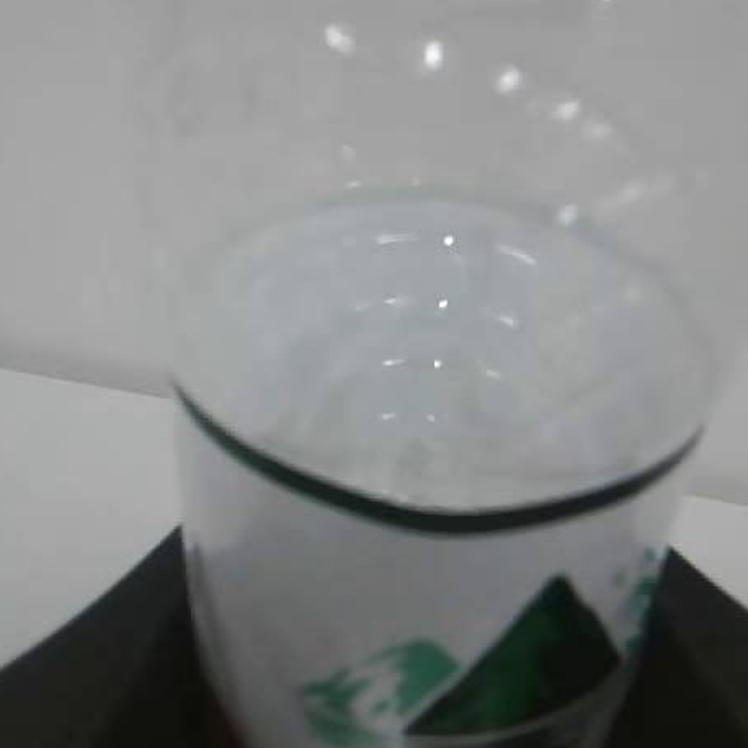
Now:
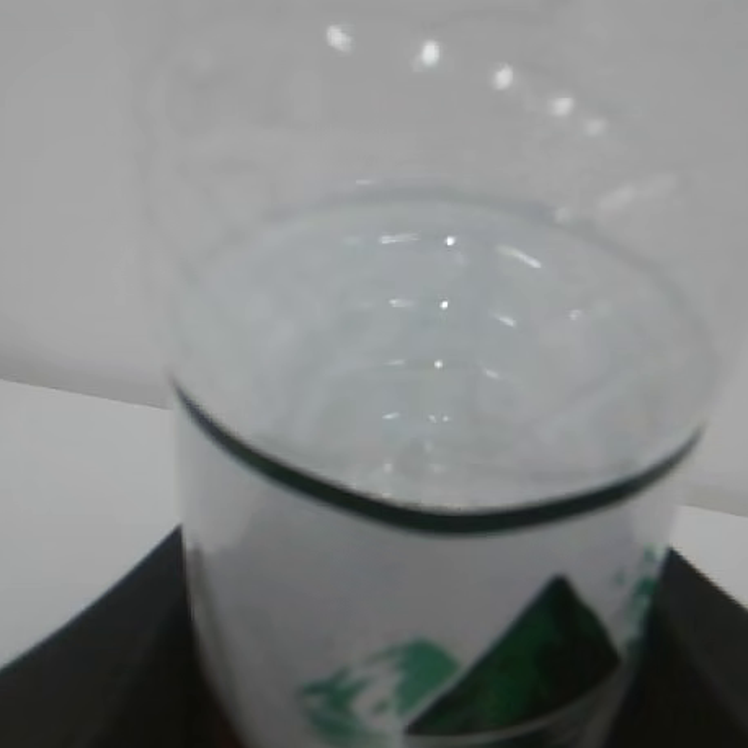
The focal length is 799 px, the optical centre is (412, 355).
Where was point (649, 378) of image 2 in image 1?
[630, 375]
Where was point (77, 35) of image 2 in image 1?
[77, 45]
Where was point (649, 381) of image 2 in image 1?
[630, 378]
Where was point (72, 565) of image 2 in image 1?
[87, 557]
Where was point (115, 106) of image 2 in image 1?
[115, 114]
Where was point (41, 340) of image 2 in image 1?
[48, 333]
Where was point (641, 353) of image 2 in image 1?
[622, 352]
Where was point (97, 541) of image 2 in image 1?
[109, 533]
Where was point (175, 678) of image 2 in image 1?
on the gripper
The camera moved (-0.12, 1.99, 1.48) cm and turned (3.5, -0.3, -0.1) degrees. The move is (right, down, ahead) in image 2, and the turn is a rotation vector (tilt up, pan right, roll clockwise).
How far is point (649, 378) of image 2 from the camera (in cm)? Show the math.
In image 1: (630, 375)
Lens distortion: small
Without the rotation = (630, 375) rotated by (-3.5, 0.3, 0.1) degrees = (635, 424)
Shift in y = 424 - 378 = 46 px
Pixels from centre = 424 - 355 = 69 px
Depth = (focal length × move down - pixels from centre × move ahead) / shift = (799 × 1.99 - 69 × 1.48) / 46 = (1590.01 - 102.12) / 46 = 1487.89 / 46 = 32.3 cm
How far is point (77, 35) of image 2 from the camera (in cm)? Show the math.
In image 1: (77, 45)
Lens distortion: small
Without the rotation = (77, 45) rotated by (-3.5, 0.3, 0.1) degrees = (89, 100)
Shift in y = 100 - 35 = 65 px
Pixels from centre = 100 - 355 = -255 px
Depth = (focal length × move down - pixels from centre × move ahead) / shift = (799 × 1.99 - (-255) × 1.48) / 65 = (1590.01 - (-377.4)) / 65 = 1967.41 / 65 = 30.3 cm
